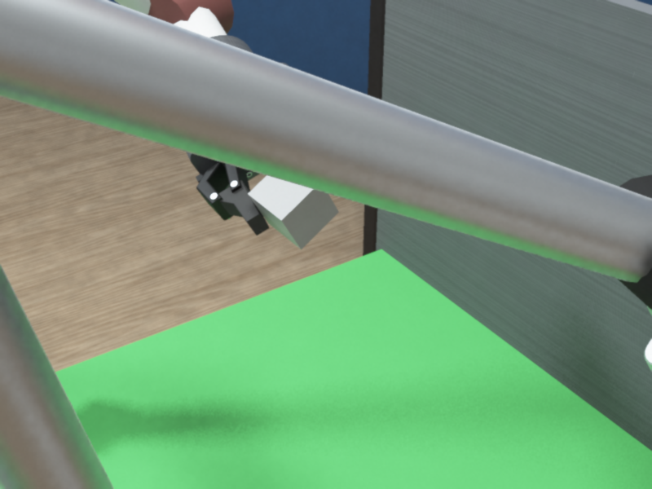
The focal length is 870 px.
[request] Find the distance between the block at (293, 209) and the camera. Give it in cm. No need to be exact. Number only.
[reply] 52
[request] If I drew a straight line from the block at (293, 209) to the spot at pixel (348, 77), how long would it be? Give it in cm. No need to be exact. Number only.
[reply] 292
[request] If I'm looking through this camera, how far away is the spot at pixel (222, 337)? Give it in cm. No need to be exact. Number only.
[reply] 100
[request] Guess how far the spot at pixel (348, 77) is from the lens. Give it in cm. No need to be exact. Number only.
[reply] 337
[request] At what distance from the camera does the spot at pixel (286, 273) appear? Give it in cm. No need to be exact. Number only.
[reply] 254
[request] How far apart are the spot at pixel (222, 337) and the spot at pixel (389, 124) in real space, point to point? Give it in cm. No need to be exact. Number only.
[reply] 65
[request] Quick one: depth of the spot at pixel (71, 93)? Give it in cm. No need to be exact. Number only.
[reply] 33
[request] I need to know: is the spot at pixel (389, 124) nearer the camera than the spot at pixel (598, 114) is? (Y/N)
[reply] Y
